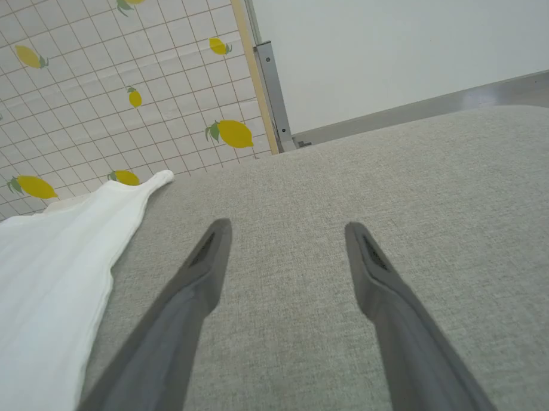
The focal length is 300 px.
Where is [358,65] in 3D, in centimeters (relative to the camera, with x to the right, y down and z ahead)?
(26.3, -43.6, 89.9)

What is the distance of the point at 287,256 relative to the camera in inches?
7.16

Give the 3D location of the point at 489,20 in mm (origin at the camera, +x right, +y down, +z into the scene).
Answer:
(655, -564, 850)

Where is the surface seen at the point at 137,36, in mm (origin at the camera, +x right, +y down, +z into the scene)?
(-301, -371, 629)

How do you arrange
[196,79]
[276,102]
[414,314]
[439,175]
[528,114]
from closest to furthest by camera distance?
1. [414,314]
2. [439,175]
3. [528,114]
4. [196,79]
5. [276,102]

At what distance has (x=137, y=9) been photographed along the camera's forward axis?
0.599 meters

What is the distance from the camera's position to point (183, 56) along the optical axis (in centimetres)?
66.0

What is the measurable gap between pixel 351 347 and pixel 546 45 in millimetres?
1296

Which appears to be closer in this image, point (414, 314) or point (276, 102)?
point (414, 314)

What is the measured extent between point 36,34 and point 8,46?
75 millimetres

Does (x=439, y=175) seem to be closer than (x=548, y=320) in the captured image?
No

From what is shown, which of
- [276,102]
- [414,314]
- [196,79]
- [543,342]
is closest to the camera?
[414,314]

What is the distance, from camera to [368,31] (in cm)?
84.3

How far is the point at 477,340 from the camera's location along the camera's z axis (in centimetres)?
12.6

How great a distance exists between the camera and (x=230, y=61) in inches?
26.56

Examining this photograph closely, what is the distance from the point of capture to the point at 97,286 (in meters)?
0.186

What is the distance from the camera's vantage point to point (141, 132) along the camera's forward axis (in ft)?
2.489

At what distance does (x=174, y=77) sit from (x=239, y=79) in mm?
154

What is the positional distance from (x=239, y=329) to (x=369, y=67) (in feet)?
3.140

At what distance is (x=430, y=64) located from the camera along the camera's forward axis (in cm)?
91.5

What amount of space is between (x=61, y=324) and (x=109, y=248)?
0.064 meters

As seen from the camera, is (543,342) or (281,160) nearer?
(543,342)
